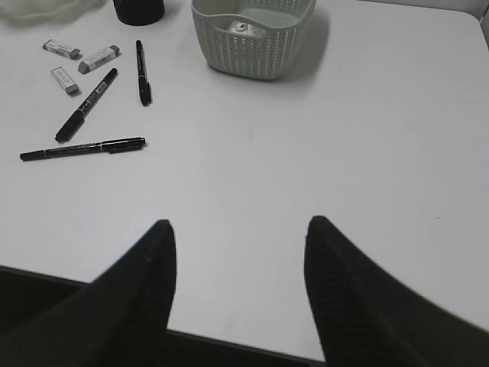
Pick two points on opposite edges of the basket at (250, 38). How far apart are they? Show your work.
Physical span ≈ 13.6 cm
Edge pixels: (199, 40), (303, 40)
Apparent span = 303 - 199 = 104 px
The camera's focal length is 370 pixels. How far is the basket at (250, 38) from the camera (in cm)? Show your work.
Depth = focal length · physical span / apparent span = 370 · 13.6 / 104 = 48.4 cm
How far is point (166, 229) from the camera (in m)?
0.11
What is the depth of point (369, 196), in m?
0.40
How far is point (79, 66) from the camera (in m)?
0.52
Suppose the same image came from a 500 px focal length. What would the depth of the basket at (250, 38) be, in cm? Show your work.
Depth = focal length · physical span / apparent span = 500 · 13.6 / 104 = 65.4 cm
